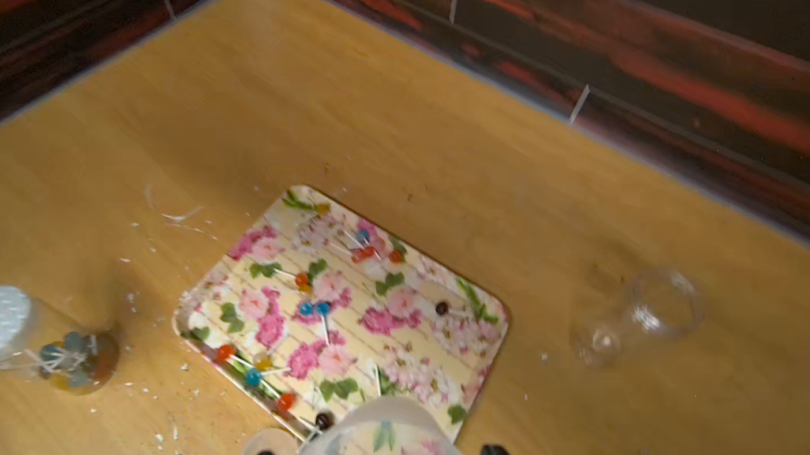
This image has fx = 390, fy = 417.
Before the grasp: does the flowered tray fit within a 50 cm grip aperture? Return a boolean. True
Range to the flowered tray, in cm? 39.9
